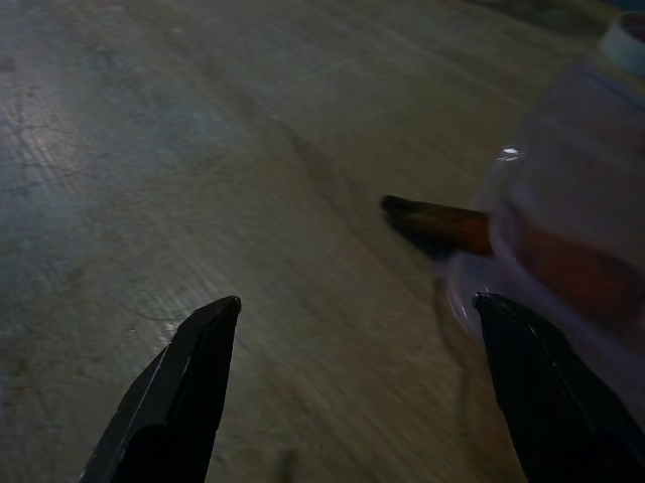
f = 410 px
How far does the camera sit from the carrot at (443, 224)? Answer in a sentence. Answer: The distance from the camera to the carrot at (443, 224) is 19.8 cm.
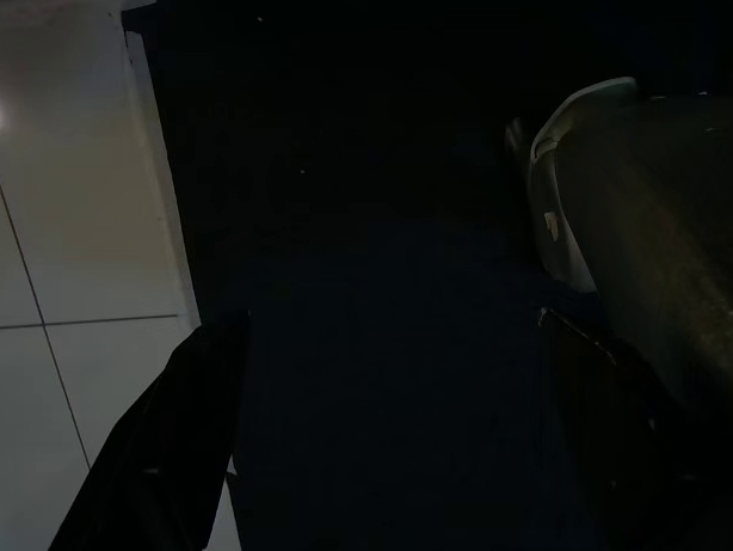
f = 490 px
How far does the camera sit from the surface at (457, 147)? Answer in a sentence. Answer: The distance from the camera to the surface at (457, 147) is 53.7 cm.
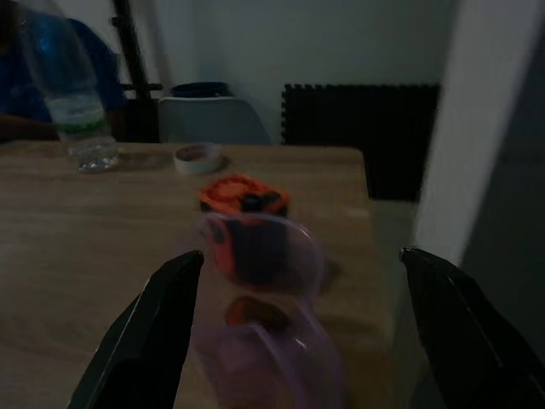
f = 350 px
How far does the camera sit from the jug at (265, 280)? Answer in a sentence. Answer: The distance from the camera to the jug at (265, 280) is 31.0 cm.
